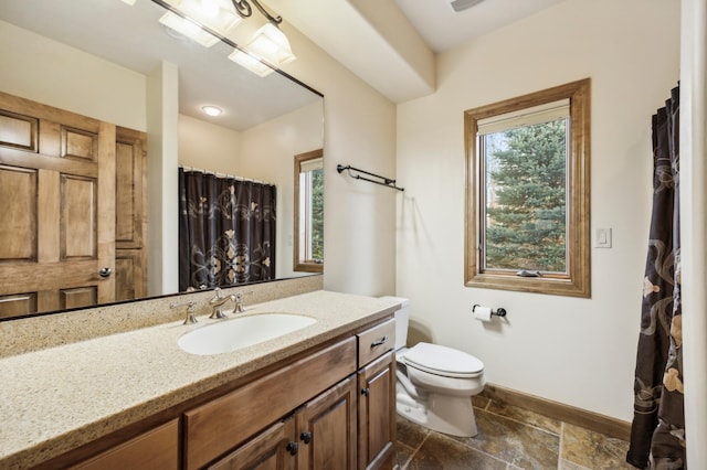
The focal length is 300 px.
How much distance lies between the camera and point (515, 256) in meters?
2.07

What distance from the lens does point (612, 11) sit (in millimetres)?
1677

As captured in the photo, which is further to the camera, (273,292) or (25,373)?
(273,292)

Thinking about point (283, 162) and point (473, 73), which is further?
point (473, 73)

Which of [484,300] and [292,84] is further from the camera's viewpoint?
[484,300]

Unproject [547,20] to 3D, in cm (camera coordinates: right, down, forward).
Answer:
(122, -135, 188)

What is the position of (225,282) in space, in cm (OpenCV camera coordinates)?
(-58, 22, 135)

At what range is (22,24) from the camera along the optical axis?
34.1 inches

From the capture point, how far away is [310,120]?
5.79 ft

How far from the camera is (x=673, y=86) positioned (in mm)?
1527

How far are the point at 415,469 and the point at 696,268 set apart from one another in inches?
58.8

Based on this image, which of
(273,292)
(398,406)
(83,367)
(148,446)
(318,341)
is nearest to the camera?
(148,446)

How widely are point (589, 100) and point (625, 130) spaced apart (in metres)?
0.26

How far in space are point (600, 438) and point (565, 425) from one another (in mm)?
164

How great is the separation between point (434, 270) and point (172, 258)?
5.79ft

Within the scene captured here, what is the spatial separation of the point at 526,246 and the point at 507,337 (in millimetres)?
622

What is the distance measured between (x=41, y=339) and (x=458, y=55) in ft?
8.92

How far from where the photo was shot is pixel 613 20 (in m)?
1.67

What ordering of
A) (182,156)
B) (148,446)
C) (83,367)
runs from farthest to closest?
(182,156), (83,367), (148,446)

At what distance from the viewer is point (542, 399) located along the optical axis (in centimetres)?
187

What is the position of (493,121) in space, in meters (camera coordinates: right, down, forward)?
(0.98, -0.79, 2.09)

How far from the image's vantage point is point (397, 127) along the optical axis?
2531mm

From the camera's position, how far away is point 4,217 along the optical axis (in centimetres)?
82
